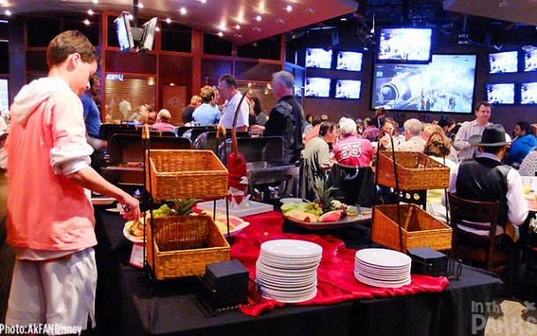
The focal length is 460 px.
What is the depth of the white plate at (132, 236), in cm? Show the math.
Edge pixels: (122, 232), (143, 242)
True size ≈ 9.7 cm
Apparent size = √((143 − 122)² + (242 − 232)²) = 23 px
Depth = focal length × true size ÷ apparent size = 460 × 9.7 ÷ 23 = 194.0 cm
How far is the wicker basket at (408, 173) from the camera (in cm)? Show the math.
Edge pixels: (375, 170), (449, 173)
True size ≈ 34.8 cm
Apparent size = √((449 − 375)² + (173 − 170)²) = 74 px
Depth = focal length × true size ÷ apparent size = 460 × 34.8 ÷ 74 = 216.3 cm
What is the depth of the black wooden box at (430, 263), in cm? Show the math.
Edge pixels: (409, 256), (448, 256)
True size ≈ 15.8 cm
Apparent size = 448 − 409 = 39 px
Depth = focal length × true size ÷ apparent size = 460 × 15.8 ÷ 39 = 186.4 cm
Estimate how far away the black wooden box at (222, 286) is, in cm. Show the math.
Edge pixels: (225, 261), (225, 307)
True size ≈ 15.6 cm
Apparent size = 307 − 261 = 46 px
Depth = focal length × true size ÷ apparent size = 460 × 15.6 ÷ 46 = 156.0 cm
